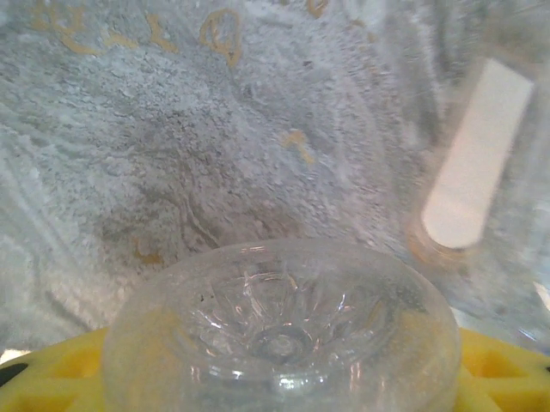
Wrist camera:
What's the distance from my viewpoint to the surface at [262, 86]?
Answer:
11.2 cm
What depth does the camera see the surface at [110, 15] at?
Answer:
9.7 cm
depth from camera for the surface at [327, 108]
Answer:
11.9 cm
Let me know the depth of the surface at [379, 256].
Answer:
12.8 cm
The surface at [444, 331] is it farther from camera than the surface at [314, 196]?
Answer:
no
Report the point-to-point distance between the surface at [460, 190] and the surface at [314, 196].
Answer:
6.6 cm
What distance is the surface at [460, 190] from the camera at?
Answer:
14.1 cm
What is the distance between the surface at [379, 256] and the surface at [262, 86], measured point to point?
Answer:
7.5 cm
